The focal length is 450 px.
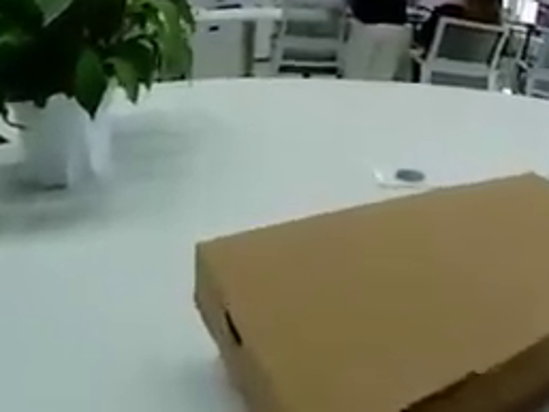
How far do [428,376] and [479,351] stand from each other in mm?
30

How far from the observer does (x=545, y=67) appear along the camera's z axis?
2.763 metres

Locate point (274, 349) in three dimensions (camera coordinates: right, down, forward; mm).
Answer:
(-2, 62, 194)

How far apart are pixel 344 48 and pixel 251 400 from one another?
2.911 meters

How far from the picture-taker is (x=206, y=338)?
32.4 centimetres

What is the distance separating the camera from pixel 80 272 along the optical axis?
40.7cm

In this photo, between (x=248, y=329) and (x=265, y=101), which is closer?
(x=248, y=329)

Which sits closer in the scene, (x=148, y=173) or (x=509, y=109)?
(x=148, y=173)

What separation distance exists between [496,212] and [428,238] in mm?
70

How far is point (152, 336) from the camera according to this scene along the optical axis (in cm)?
32.9

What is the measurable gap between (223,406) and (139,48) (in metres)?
0.456

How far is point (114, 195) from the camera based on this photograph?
0.545 metres

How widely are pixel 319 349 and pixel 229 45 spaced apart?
3.107 metres

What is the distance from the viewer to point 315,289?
22.9 centimetres

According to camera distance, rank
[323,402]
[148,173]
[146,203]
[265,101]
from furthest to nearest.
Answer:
[265,101] → [148,173] → [146,203] → [323,402]

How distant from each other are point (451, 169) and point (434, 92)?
19.50 inches

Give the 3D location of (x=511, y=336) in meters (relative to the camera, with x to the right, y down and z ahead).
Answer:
(0.110, 0.062, 0.185)

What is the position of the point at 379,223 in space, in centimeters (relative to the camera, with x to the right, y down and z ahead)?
(6.7, 1.1, 28.3)

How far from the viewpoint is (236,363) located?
23.0 cm

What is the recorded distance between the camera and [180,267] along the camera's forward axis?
404 mm

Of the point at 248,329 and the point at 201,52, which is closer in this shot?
the point at 248,329

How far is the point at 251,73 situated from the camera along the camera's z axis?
11.381 ft

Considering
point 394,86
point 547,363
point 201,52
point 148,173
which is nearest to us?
point 547,363
